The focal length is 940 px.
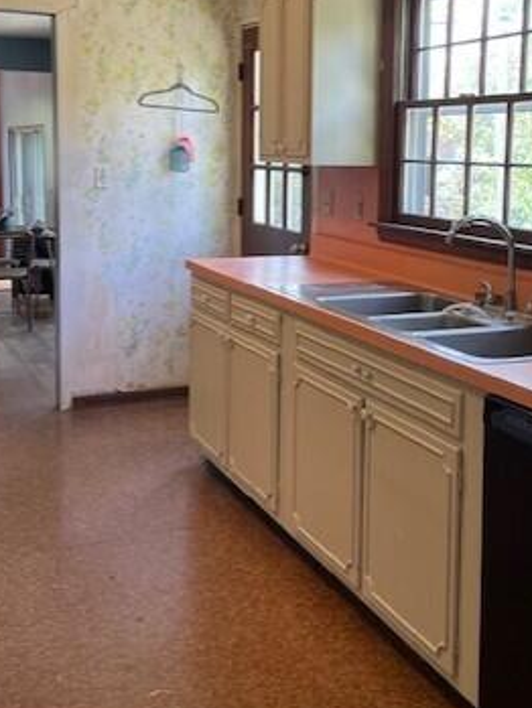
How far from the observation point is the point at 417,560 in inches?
97.1

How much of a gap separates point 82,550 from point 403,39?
223 centimetres

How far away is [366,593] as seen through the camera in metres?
2.76

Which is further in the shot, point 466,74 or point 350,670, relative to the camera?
point 466,74

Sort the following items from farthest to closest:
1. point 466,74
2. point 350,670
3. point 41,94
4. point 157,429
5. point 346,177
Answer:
point 41,94
point 157,429
point 346,177
point 466,74
point 350,670

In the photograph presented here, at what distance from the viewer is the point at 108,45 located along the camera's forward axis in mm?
4900

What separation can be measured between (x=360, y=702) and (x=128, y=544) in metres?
1.23

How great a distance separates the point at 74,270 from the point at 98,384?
0.65 m

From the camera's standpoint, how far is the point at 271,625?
288cm

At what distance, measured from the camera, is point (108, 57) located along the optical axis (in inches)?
193

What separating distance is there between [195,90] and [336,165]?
5.51ft

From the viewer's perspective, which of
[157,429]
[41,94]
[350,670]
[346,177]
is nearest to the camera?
[350,670]

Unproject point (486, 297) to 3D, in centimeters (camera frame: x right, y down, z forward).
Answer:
(70, -18, 294)

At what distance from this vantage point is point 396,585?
2.58 m

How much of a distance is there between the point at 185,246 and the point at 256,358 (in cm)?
204

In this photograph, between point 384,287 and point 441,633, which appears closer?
point 441,633

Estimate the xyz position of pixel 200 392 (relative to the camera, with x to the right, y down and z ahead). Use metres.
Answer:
(-0.28, 0.16, 4.07)

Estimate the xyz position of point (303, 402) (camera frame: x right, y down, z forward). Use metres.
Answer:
(0.12, 0.15, 3.07)

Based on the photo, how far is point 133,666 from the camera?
2.69 meters

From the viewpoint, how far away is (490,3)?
305 centimetres

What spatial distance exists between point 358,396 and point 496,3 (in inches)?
56.6

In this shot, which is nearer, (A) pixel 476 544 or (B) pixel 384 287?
(A) pixel 476 544

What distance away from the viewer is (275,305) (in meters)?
3.22
